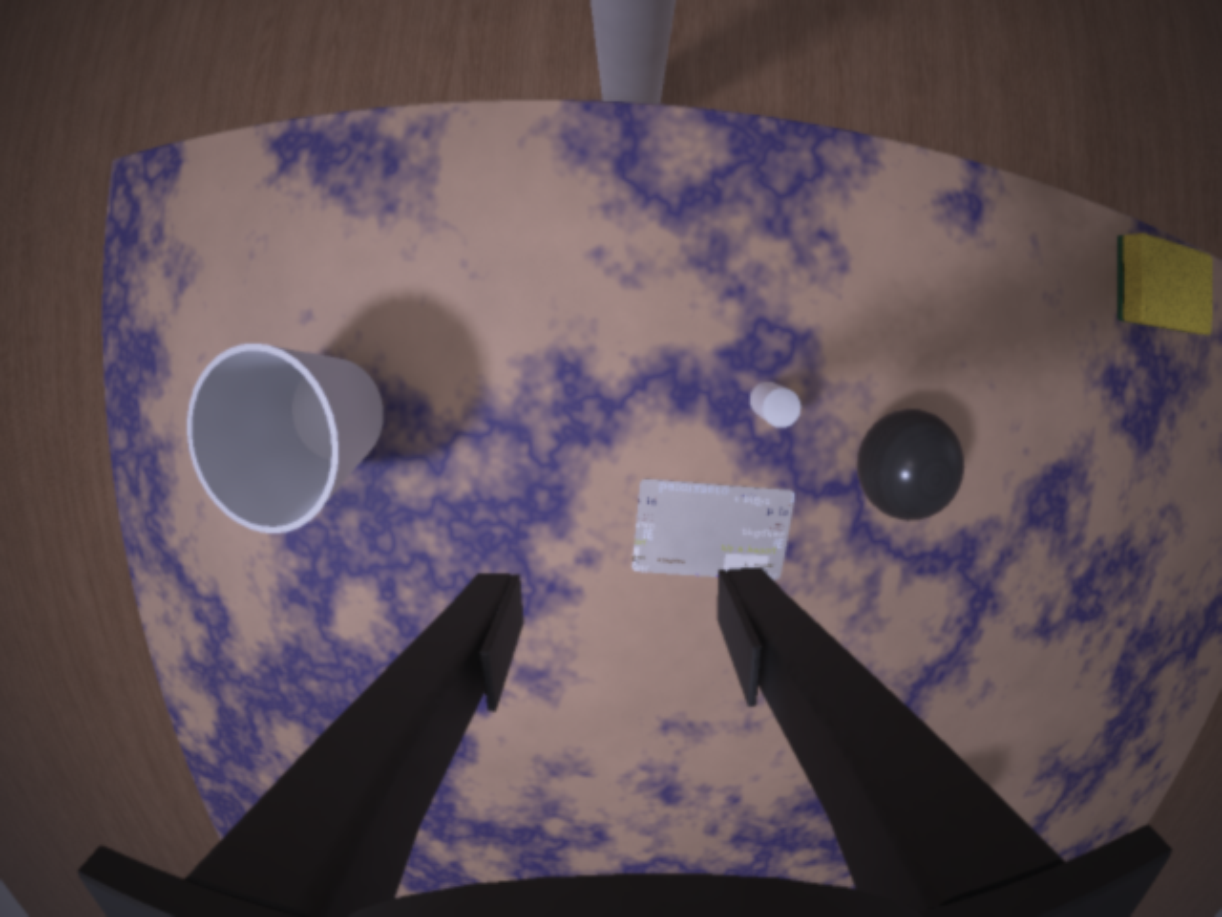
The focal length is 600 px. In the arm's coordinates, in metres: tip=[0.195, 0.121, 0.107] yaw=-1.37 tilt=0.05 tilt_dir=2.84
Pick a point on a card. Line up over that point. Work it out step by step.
Card: at (711, 528)
Going straight down, the gripper lands at: (624, 441)
Error right in the image ≈ 0.047 m
Error up in the image ≈ -0.048 m
Image right, in the arm's axes = (cos(yaw), sin(yaw)) = (cos(-1.37), sin(-1.37)) = (0.199, -0.980)
Image up, in the arm's axes = (-sin(yaw), cos(yaw)) = (0.980, 0.199)
Move = error right · image right + error up · image up = 0.047 · (0.199, -0.980) + (-0.048) · (0.980, 0.199) = (-0.038, -0.056) m
New position = tip + move = (0.195, 0.121) + (-0.038, -0.056) = (0.157, 0.065) m
Length of the move = √((-0.038)² + (-0.056)²) = 0.068 m
Lined up before moving (within 0.02 m)? 0.068 ≥ 0.02, so no
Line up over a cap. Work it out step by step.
Cap: at (776, 404)
Going straight down, the gripper lands at: (624, 441)
Error right in the image ≈ 0.074 m
Error up in the image ≈ 0.024 m
Image right, in the arm's axes = (cos(yaw), sin(yaw)) = (cos(-1.37), sin(-1.37)) = (0.199, -0.980)
Image up, in the arm's axes = (-sin(yaw), cos(yaw)) = (0.980, 0.199)
Move = error right · image right + error up · image up = 0.074 · (0.199, -0.980) + 0.024 · (0.980, 0.199) = (0.038, -0.068) m
New position = tip + move = (0.195, 0.121) + (0.038, -0.068) = (0.233, 0.053) m
Length of the move = √(0.038² + (-0.068)²) = 0.078 m
Lined up before moving (within 0.02 m)? 0.078 ≥ 0.02, so no
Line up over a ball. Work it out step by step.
Ball: at (909, 465)
Going straight down, the gripper lands at: (624, 441)
Error right in the image ≈ 0.136 m
Error up in the image ≈ -0.001 m
Image right, in the arm's axes = (cos(yaw), sin(yaw)) = (cos(-1.37), sin(-1.37)) = (0.199, -0.980)
Image up, in the arm's axes = (-sin(yaw), cos(yaw)) = (0.980, 0.199)
Move = error right · image right + error up · image up = 0.136 · (0.199, -0.980) + (-0.001) · (0.980, 0.199) = (0.026, -0.133) m
New position = tip + move = (0.195, 0.121) + (0.026, -0.133) = (0.221, -0.012) m
Length of the move = √(0.026² + (-0.133)²) = 0.136 m
Lined up before moving (within 0.02 m)? 0.136 ≥ 0.02, so no
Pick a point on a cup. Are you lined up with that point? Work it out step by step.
Cup: at (279, 432)
Going straight down, the gripper lands at: (624, 441)
Error right in the image ≈ -0.192 m
Error up in the image ≈ 0.013 m
Image right, in the arm's axes = (cos(yaw), sin(yaw)) = (cos(-1.37), sin(-1.37)) = (0.199, -0.980)
Image up, in the arm's axes = (-sin(yaw), cos(yaw)) = (0.980, 0.199)
Move = error right · image right + error up · image up = -0.192 · (0.199, -0.980) + 0.013 · (0.980, 0.199) = (-0.025, 0.191) m
New position = tip + move = (0.195, 0.121) + (-0.025, 0.191) = (0.170, 0.312) m
Length of the move = √((-0.025)² + 0.191²) = 0.193 m
Lined up (within 0.02 m)? 0.193 ≥ 0.02, so no
